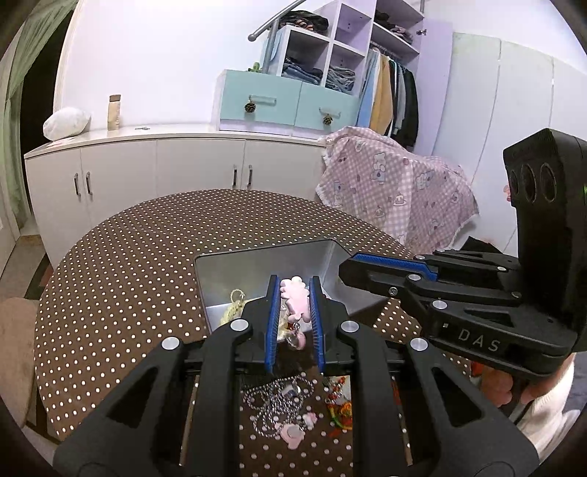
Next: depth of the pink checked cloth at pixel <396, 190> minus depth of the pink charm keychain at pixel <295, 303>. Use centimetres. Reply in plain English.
The pink checked cloth at pixel <396, 190> is farther from the camera than the pink charm keychain at pixel <295, 303> by 68.5cm.
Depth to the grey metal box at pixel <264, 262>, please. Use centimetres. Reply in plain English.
The depth of the grey metal box at pixel <264, 262> is 20.6cm.
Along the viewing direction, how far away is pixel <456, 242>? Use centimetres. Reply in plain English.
The camera is separated from pixel <456, 242> by 113.3cm.
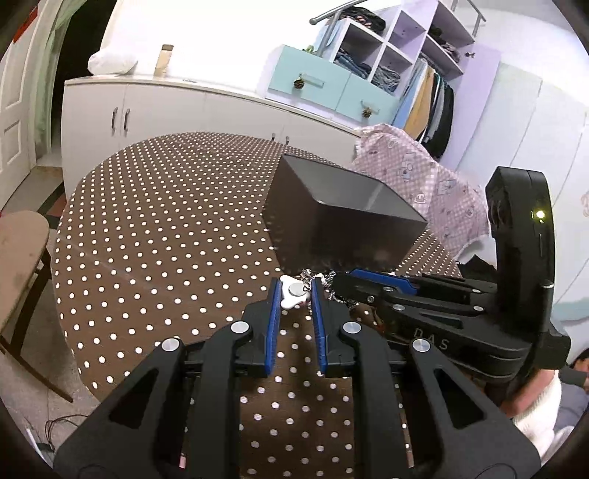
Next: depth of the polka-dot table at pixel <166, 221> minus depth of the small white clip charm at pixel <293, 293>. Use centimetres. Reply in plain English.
The polka-dot table at pixel <166, 221> is farther from the camera than the small white clip charm at pixel <293, 293> by 5.2cm.
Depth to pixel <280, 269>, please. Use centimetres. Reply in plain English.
The depth of pixel <280, 269> is 18.2cm.
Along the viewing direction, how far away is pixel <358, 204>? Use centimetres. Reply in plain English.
The camera is separated from pixel <358, 204> by 16.5cm.
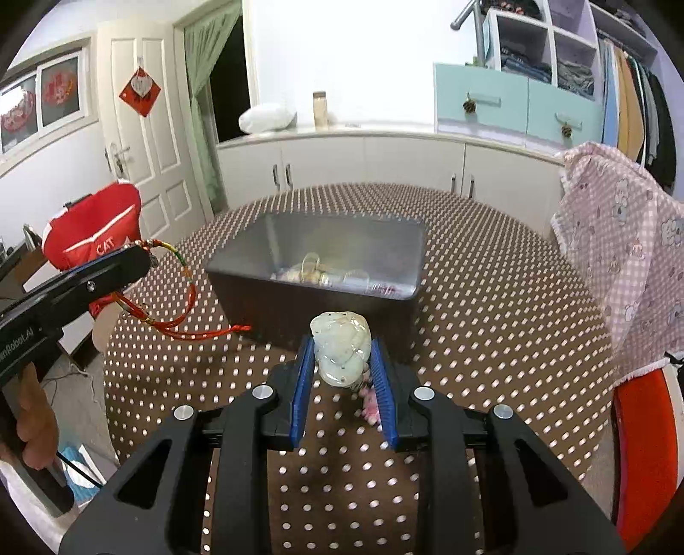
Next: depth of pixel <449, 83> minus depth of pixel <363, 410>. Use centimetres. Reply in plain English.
Pixel <449, 83> is farther from the camera than pixel <363, 410> by 56.5cm.
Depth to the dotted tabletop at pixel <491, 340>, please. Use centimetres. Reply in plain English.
The depth of the dotted tabletop at pixel <491, 340> is 17.7cm.
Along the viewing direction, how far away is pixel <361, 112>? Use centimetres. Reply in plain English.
The camera is separated from pixel <361, 112> by 122.0cm.
